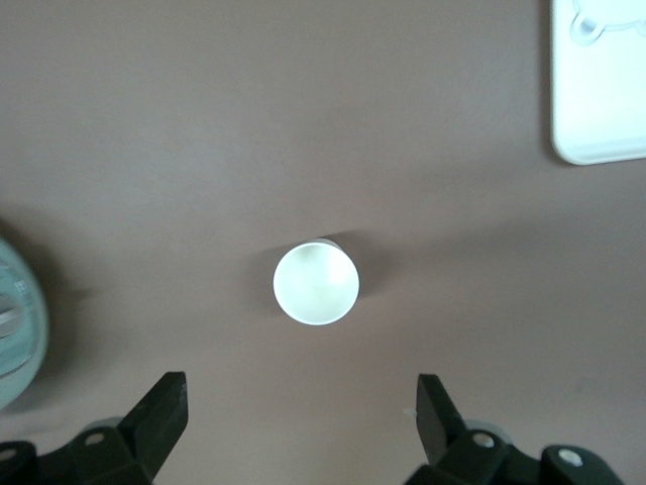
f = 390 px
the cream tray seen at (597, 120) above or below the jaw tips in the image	above
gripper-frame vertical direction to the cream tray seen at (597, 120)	up
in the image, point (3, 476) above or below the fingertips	below
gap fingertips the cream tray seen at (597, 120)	42 cm
